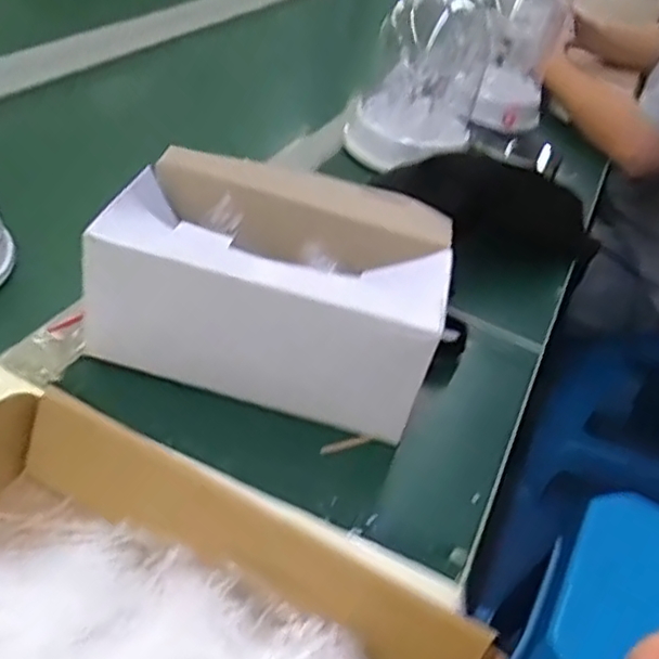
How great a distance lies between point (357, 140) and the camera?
81.7cm

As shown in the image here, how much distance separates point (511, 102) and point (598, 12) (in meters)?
1.355

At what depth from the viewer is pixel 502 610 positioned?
1.033 meters

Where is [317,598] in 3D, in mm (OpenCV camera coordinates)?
(-6, 132, 346)

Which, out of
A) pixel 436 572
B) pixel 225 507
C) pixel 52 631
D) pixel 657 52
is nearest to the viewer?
pixel 52 631

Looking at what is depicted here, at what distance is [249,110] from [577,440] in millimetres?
1259

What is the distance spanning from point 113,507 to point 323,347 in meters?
0.161

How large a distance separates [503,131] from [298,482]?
0.671 m

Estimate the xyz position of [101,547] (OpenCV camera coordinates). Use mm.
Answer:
(-118, 113, 365)

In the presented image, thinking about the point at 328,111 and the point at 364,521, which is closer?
the point at 364,521

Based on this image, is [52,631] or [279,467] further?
[279,467]

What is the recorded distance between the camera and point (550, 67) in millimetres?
992

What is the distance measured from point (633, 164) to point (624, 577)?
1.849 ft

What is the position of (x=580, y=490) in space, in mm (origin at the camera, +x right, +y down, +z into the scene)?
(489, 314, 1377)

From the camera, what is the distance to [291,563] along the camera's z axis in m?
0.349

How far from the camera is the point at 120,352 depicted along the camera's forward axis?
19.08 inches

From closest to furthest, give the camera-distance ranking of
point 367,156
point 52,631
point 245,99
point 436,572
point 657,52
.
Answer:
point 52,631, point 436,572, point 367,156, point 657,52, point 245,99

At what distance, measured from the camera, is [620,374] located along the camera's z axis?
174.4cm

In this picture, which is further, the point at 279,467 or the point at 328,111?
the point at 328,111

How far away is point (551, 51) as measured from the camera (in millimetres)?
974

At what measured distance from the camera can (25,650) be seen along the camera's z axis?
29.8 cm

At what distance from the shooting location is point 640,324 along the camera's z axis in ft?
3.821

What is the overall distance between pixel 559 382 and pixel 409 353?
1.454m
